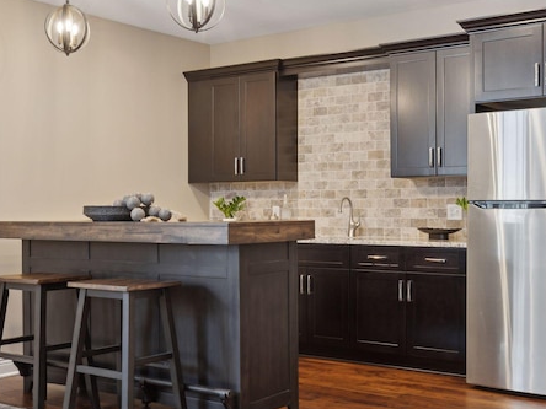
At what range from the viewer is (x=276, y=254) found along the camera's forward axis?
3891 mm

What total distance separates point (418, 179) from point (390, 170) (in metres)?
0.23

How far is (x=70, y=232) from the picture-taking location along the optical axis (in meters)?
4.17

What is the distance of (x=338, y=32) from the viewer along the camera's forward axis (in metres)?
6.17

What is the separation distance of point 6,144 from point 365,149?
2.66 meters

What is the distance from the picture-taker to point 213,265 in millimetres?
3792

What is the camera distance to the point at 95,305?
14.5ft

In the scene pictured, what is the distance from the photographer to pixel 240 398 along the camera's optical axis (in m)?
3.66

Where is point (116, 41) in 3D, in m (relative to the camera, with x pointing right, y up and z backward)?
(-1.23, 1.29, -6.16)

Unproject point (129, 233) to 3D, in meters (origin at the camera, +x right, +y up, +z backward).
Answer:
(-0.71, -0.15, -3.87)

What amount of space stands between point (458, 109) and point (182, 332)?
253 cm

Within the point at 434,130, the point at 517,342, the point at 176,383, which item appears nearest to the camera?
the point at 176,383

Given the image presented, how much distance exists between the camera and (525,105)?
511 centimetres

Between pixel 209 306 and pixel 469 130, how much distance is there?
1967 mm

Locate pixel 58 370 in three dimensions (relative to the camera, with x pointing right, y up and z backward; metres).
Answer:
(-1.27, -0.98, -4.62)

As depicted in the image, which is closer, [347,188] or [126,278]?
[126,278]

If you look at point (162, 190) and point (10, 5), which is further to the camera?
point (162, 190)

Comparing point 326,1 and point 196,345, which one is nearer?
point 196,345

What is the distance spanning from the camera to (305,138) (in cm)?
645

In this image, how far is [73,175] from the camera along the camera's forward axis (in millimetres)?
5806

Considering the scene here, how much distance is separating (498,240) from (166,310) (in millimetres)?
2020

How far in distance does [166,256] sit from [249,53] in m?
3.15

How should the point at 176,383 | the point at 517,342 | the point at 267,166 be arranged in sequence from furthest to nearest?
the point at 267,166, the point at 517,342, the point at 176,383
